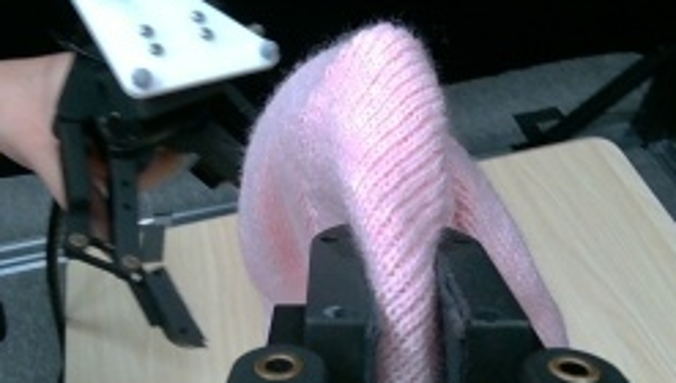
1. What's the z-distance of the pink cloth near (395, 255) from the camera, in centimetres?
8.8 cm.
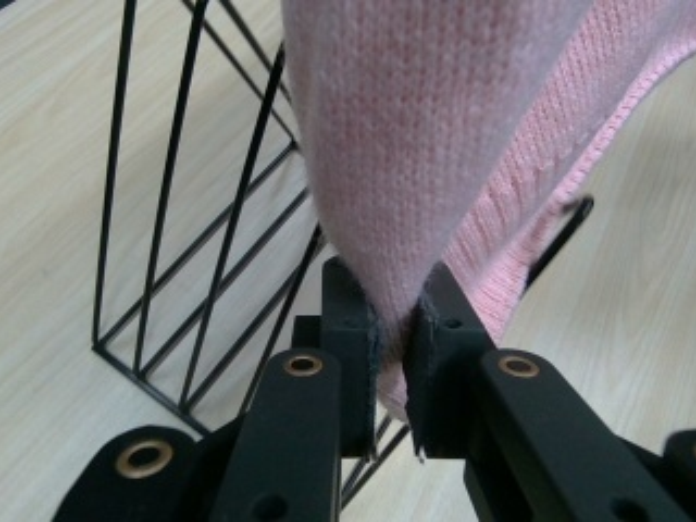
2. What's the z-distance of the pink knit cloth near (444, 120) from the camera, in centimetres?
6.9 cm.
